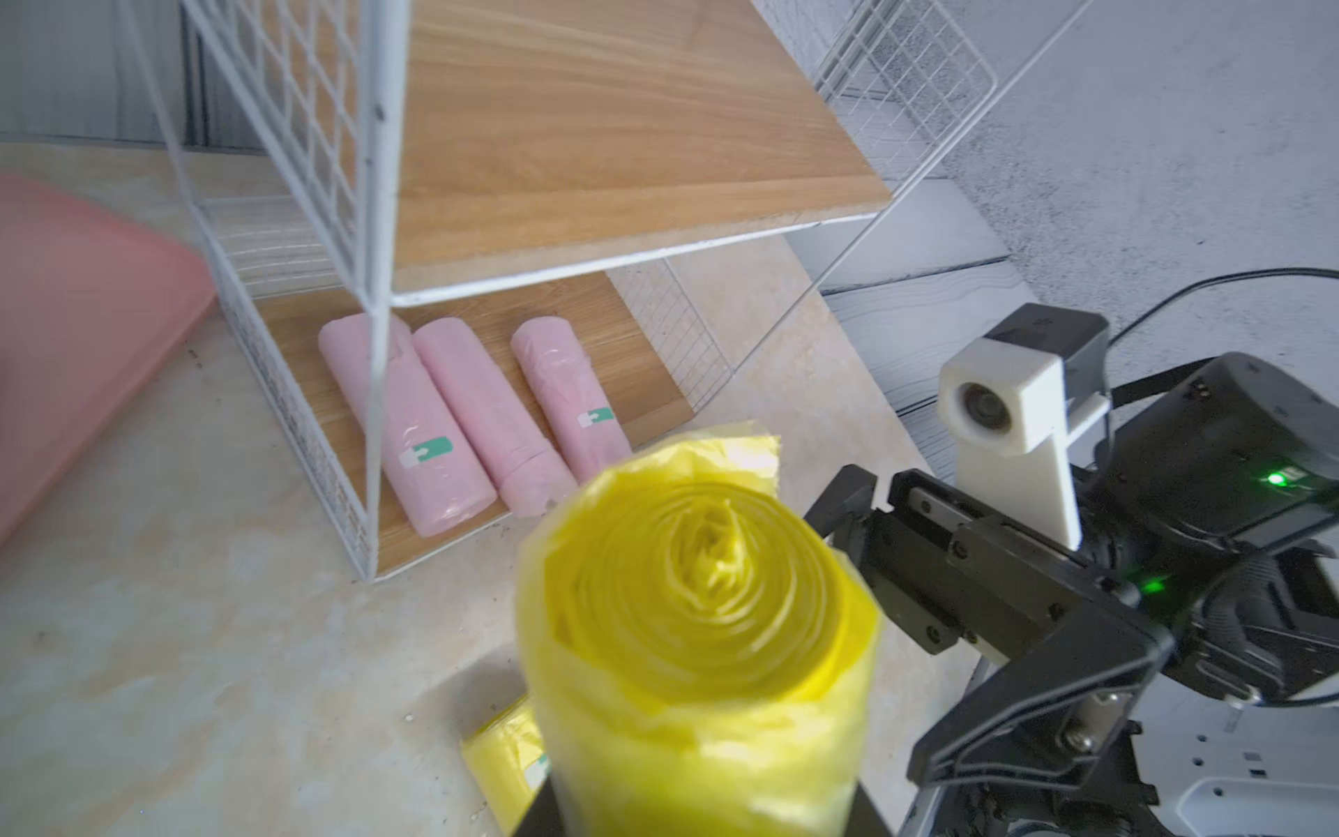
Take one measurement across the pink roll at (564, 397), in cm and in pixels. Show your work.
Real size ≈ 4.6 cm
Opposite edges: (542, 408), (598, 381)
Size in the image = sqrt((598 - 542)^2 + (408 - 381)^2) = 62 px
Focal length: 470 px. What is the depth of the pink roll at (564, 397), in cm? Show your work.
Depth = focal length * real size / size in the image = 470 * 4.6 / 62 = 34.9 cm
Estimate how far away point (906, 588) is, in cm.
22.2
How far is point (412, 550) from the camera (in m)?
0.291
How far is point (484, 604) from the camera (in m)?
0.309
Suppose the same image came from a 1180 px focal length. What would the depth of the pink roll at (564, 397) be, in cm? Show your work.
Depth = focal length * real size / size in the image = 1180 * 4.6 / 62 = 87.5 cm
